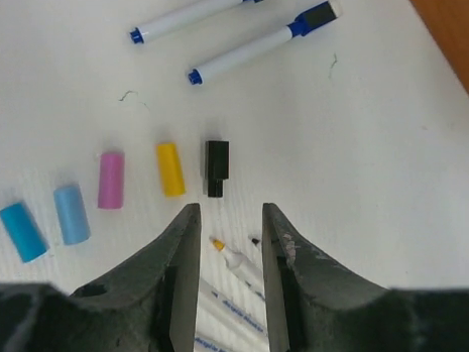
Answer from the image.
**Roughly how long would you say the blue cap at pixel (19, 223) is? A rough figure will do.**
Roughly 29 mm at its longest.

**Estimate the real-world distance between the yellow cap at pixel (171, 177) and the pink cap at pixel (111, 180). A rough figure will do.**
Roughly 33 mm in a straight line.

